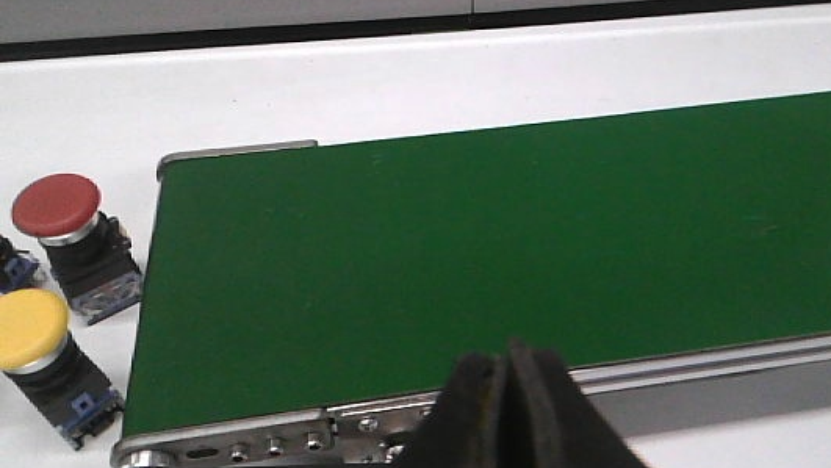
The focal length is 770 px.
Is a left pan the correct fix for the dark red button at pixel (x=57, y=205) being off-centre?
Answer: yes
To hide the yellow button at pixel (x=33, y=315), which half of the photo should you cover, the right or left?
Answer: left
